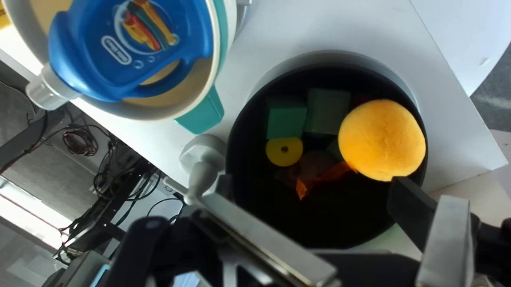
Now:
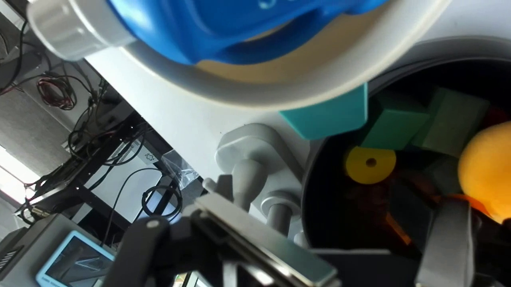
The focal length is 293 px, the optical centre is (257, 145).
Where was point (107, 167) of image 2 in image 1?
[130, 202]
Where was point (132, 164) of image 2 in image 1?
[153, 197]
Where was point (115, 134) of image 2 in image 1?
[134, 171]
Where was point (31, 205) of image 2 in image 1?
[66, 246]
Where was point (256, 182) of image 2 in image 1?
[208, 177]
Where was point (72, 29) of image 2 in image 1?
[47, 94]
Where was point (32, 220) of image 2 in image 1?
[68, 261]
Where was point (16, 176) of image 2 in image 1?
[52, 224]
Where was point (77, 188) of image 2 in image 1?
[105, 225]
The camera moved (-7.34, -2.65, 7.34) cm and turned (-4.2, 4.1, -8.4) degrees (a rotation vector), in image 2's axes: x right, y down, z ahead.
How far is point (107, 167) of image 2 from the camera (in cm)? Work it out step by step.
Match in image 1: (130, 202)
Lens distortion: small
Corrected for the turn = (130, 202) rotated by (4.2, -4.1, 8.4) degrees = (100, 161)
Parallax in x = 100 − 107 = -7 px, too small to triangulate
Estimated depth ≈ 145.7 cm
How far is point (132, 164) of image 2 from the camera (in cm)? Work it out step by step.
Match in image 1: (153, 197)
Lens distortion: small
Corrected for the turn = (153, 197) rotated by (4.2, -4.1, 8.4) degrees = (125, 159)
Parallax in x = 125 − 132 = -7 px, too small to triangulate
Estimated depth ≈ 162.6 cm
